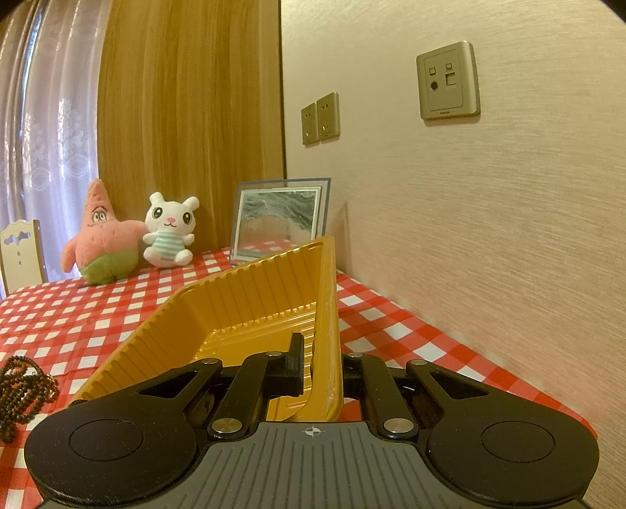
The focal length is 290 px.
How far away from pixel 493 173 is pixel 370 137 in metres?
0.224

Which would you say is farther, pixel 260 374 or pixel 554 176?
pixel 554 176

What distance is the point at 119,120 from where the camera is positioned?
553 mm

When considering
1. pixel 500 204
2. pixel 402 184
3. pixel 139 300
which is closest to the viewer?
pixel 500 204

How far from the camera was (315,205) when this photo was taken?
0.495 m

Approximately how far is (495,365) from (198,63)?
88.1 centimetres

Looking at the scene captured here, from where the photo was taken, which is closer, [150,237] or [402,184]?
[402,184]

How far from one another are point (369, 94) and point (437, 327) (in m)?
0.349

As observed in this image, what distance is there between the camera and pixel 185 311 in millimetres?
310

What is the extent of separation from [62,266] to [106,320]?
10.96 inches

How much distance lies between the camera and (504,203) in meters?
0.230

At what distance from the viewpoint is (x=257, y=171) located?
2.451ft

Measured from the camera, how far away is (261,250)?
55.8cm

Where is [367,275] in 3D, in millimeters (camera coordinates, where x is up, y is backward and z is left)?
(-7, -494, -92)

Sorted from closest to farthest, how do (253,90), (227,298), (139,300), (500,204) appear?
1. (500,204)
2. (227,298)
3. (139,300)
4. (253,90)

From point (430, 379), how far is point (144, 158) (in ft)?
2.544

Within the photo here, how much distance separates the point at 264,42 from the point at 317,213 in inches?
22.94

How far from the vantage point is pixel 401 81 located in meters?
0.314

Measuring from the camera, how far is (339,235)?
1.839 feet

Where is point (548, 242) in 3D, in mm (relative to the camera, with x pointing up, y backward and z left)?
(24, -192, -203)

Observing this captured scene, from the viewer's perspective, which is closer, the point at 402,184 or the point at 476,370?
the point at 476,370

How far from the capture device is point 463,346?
0.295m

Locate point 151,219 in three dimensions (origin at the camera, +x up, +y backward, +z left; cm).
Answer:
(11.9, -60.1, 37.5)
